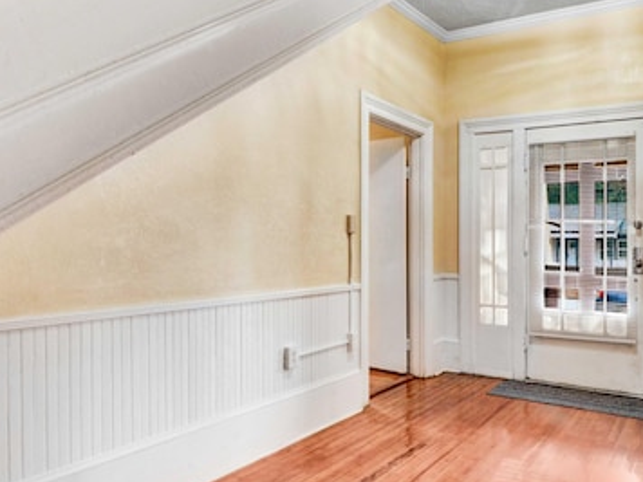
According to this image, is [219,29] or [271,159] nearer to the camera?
[219,29]

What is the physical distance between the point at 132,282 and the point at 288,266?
3.01 ft

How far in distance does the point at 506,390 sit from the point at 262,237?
2.19 metres

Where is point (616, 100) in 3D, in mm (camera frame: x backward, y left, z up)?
(-3605, -2130, 1018)

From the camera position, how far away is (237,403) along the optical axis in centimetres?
278

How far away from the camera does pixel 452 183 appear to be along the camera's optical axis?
14.5 feet

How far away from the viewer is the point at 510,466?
2586 millimetres

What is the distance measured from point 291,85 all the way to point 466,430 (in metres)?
2.24

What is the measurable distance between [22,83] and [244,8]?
0.60m

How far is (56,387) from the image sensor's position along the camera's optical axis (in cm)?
215

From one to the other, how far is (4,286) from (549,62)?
372 centimetres

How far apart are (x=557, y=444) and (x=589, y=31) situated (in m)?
2.91

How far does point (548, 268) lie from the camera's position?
398cm

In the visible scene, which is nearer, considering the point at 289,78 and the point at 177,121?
the point at 177,121

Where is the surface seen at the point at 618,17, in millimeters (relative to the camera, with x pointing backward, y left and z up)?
(-3596, -2140, 1616)

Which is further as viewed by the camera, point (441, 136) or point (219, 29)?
point (441, 136)

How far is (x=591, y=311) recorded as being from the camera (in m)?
3.76

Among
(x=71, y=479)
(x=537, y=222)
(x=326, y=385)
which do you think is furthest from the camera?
(x=537, y=222)

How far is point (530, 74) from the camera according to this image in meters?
4.02

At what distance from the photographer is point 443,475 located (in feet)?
8.33

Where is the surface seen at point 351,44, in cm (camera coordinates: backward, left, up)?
(-353, -21, 129)

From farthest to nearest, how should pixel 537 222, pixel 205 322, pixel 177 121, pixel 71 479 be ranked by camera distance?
pixel 537 222 > pixel 205 322 > pixel 71 479 > pixel 177 121

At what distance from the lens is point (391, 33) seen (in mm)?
3871
